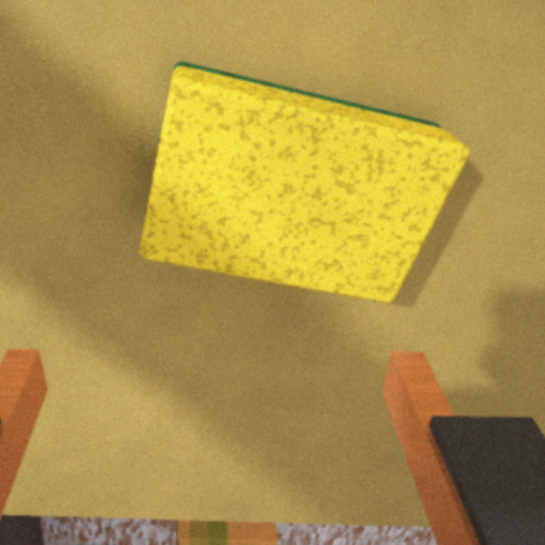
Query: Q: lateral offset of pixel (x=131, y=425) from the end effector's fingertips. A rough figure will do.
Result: left: 0.04 meters
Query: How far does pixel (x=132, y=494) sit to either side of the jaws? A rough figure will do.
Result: left: 0.04 meters
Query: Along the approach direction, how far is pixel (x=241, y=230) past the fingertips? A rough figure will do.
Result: 0.08 meters
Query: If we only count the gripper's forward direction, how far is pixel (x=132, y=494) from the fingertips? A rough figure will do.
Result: 0.10 meters
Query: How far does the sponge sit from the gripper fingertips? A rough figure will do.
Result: 0.08 meters
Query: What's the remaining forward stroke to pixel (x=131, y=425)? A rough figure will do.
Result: 0.10 meters
